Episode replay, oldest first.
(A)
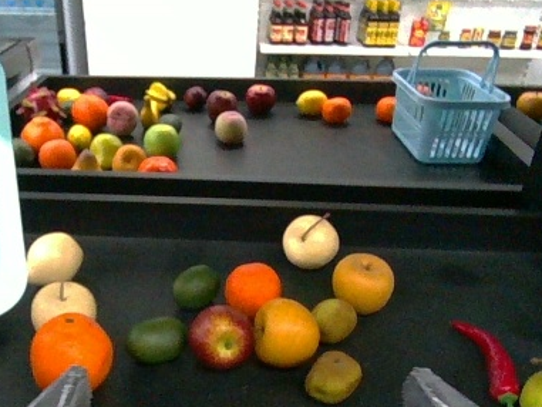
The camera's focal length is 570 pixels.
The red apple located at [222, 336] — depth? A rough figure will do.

0.68 m.

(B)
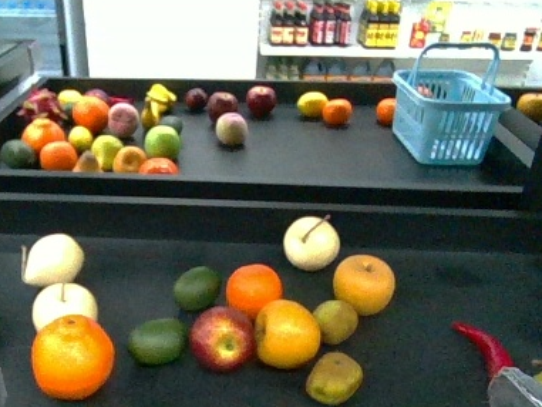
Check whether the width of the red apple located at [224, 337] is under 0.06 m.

No.

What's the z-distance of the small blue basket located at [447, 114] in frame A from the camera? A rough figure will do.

1.31 m.

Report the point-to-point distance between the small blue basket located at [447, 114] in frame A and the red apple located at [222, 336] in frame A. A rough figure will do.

0.95 m.

